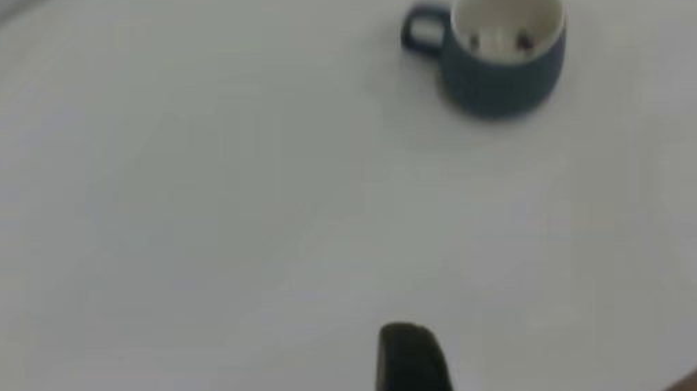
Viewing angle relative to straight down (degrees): 23°
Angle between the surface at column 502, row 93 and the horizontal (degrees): 87°
